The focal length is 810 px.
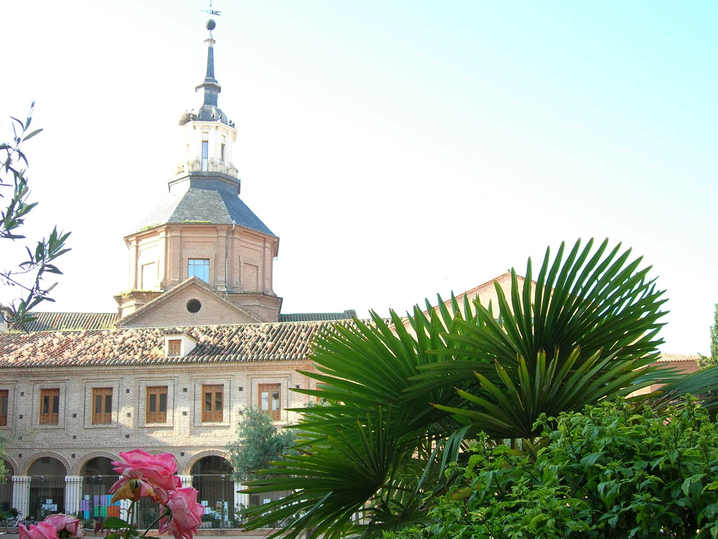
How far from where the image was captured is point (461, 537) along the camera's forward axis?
3.27m

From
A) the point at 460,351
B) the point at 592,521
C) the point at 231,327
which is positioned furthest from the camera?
the point at 231,327

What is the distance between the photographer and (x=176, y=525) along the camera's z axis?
130 inches

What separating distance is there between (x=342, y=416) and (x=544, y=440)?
145 cm

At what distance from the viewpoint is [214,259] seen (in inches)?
1725

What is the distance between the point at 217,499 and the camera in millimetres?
30131

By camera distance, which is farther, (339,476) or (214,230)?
(214,230)

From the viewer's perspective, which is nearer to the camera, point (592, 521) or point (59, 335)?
point (592, 521)

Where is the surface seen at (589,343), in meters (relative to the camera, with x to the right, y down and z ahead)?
(1.41, 0.46, 4.95)

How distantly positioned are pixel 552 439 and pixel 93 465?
3164cm

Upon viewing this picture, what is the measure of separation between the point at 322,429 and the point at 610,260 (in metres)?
2.10

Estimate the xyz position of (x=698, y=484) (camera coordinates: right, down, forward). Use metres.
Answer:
(1.18, 0.74, 2.79)

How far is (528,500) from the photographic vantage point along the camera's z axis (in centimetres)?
319

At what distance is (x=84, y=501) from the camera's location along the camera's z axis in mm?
30492

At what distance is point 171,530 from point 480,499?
1312 mm

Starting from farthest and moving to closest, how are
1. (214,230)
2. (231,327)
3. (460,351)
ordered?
1. (214,230)
2. (231,327)
3. (460,351)

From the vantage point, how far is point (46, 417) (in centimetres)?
3192

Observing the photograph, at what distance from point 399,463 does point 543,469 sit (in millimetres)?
1828

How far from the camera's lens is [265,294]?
145ft

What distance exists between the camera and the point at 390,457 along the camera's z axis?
4796mm

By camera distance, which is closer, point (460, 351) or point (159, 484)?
point (159, 484)

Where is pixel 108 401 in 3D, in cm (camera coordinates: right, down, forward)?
(-977, 514, 3165)

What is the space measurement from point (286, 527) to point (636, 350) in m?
2.39
